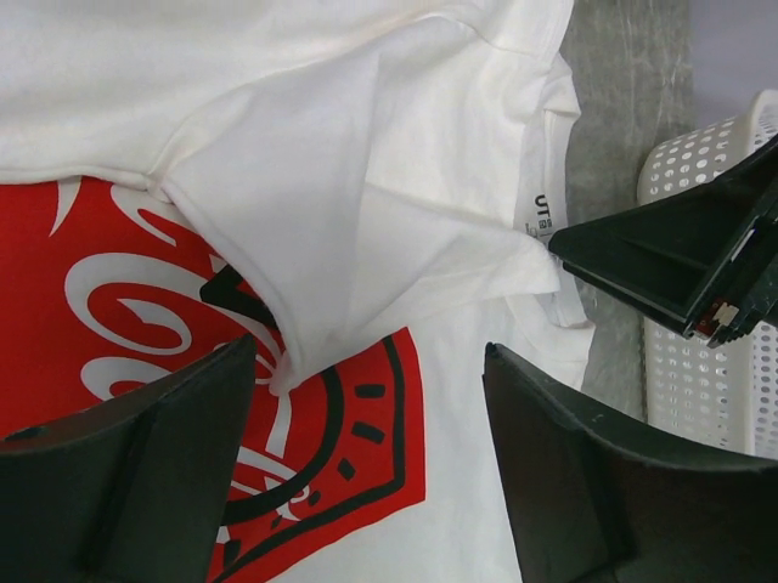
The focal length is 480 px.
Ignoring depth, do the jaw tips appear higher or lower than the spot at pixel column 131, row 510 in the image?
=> higher
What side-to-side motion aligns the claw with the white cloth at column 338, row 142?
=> 11 mm left
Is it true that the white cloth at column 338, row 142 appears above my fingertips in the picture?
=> yes
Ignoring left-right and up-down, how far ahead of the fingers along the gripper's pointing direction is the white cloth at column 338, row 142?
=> about 61 mm
